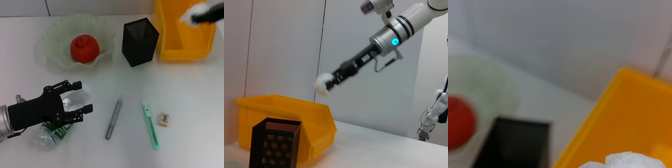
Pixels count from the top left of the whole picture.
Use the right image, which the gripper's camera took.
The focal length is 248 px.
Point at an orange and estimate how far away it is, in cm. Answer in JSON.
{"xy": [458, 123], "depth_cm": 36.7}
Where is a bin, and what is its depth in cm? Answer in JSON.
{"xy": [648, 123], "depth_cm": 43.3}
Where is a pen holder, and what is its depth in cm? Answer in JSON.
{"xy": [513, 139], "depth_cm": 33.1}
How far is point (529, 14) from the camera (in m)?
0.453
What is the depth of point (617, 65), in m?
0.424
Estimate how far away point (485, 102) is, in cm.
44.5
